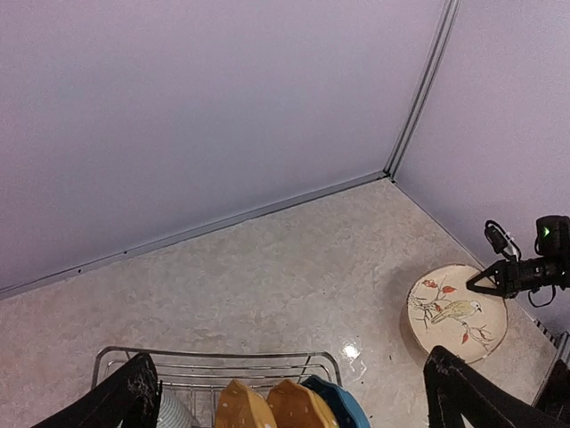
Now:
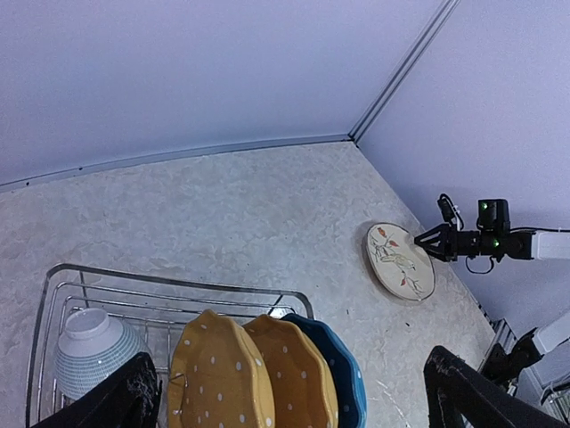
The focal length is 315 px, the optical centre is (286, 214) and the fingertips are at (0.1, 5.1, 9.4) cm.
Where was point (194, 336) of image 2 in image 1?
[229, 400]
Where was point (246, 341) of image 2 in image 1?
[259, 408]
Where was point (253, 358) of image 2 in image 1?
[262, 424]
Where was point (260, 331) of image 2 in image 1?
[287, 392]
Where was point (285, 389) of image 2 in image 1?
out of view
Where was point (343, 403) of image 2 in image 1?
out of view
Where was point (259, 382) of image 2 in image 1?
out of view
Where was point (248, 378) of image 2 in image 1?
out of view
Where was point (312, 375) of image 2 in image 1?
out of view
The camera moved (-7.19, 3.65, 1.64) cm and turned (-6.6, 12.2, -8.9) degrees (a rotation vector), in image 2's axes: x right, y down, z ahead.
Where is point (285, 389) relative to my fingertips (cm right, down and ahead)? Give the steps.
Same point in image 1: out of view, so can't triangulate
Estimated depth: about 26.3 cm
Right of the camera: about -0.1 cm
Down from the camera: about 16.2 cm
Offset = (right, down, depth) - fingertips = (-0.1, 16.2, 26.3) - (0.1, 5.1, 9.4) = (-0.2, 11.1, 16.9) cm
Between the fingers? no
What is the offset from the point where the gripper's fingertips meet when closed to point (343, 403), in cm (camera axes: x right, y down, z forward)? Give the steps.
Same point in image 1: out of view, so can't triangulate
Estimated depth: about 23.3 cm
Right of the camera: about 4.9 cm
Down from the camera: about 16.1 cm
Offset = (right, down, depth) - fingertips = (4.9, 16.1, 23.3) - (0.1, 5.1, 9.4) = (4.8, 11.0, 13.9) cm
Between the fingers? no
